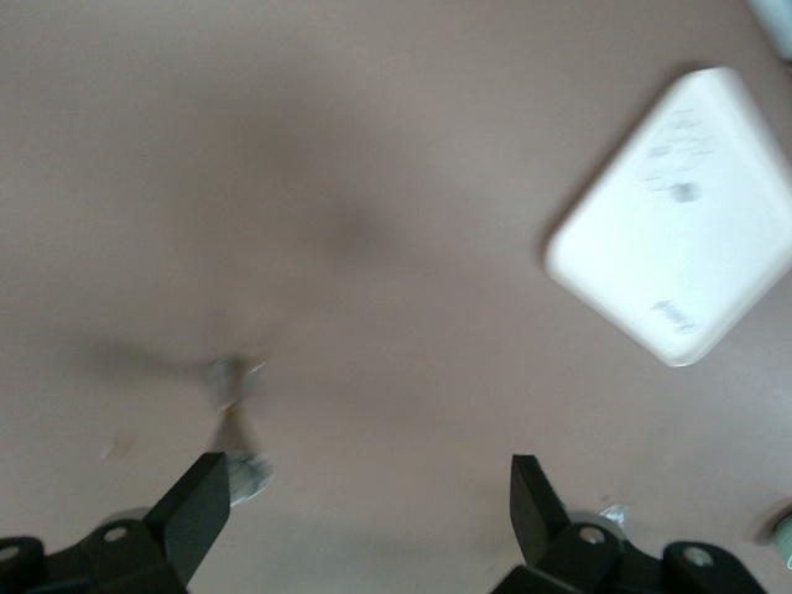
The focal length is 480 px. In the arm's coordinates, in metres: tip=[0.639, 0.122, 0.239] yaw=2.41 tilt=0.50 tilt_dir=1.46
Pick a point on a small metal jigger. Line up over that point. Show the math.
Small metal jigger: pixel (232, 394)
Where the gripper would land: (287, 240)
Gap right in the image ≈ -0.066 m
Gap up in the image ≈ -0.138 m
Image right, in the arm's axes = (cos(yaw), sin(yaw)) = (cos(2.41), sin(2.41)) = (-0.744, 0.668)
Image up, in the arm's axes = (-sin(yaw), cos(yaw)) = (-0.668, -0.744)
Move = gap right * image right + gap up * image up = -0.066 * (-0.744, 0.668) + (-0.138) * (-0.668, -0.744) = (0.141, 0.059) m
Goal = tip + move = (0.639, 0.122) + (0.141, 0.059) = (0.780, 0.181) m
Length of the move = sqrt(0.141^2 + 0.059^2) = 0.153 m
Lined up to begin with (within 0.02 m)? 0.153 >= 0.02, so no
